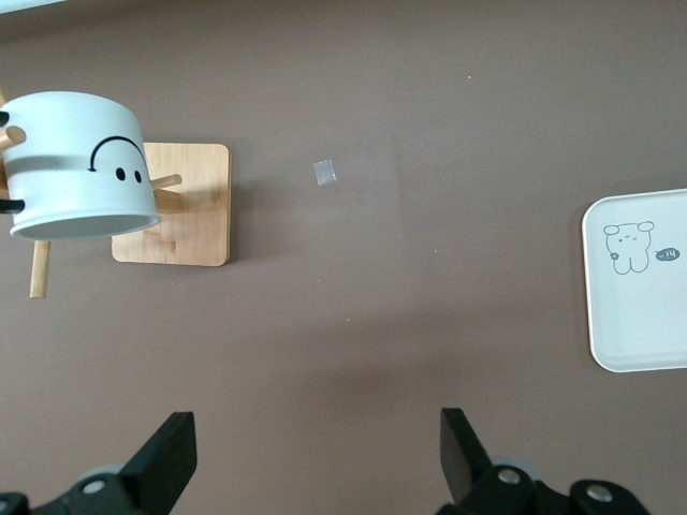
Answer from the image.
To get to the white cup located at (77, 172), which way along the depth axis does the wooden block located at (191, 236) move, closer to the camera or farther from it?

closer

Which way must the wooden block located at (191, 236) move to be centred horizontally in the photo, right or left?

right

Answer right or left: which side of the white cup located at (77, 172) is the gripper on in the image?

right

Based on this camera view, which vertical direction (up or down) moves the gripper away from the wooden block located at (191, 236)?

down

